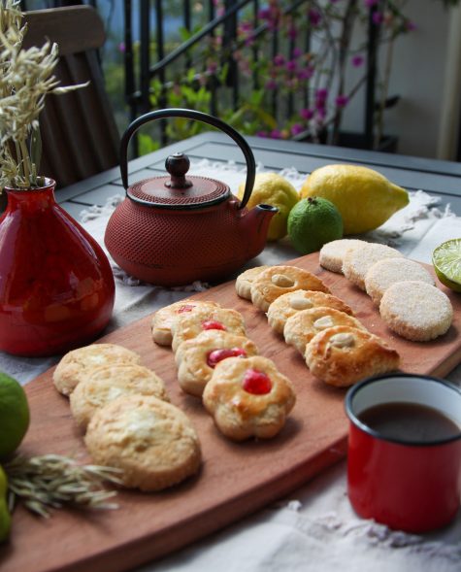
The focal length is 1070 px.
Question: Quick question, how long is the almond-topped cookie at (x=348, y=355)?
A) 69 mm
B) 103 mm
Answer: A) 69 mm

Question: What's the actual width across the dried oat sprig at (x=58, y=484)?
A) 22 mm
B) 39 mm
Answer: B) 39 mm

Question: To grasp the coconut cookie at (x=144, y=442), what opening width is needed?
A) 77 mm
B) 50 mm
C) 118 mm
Answer: A) 77 mm

Question: I need the width of the red cast iron teapot.
A) 317 mm
B) 620 mm
C) 83 mm
D) 162 mm
Answer: D) 162 mm

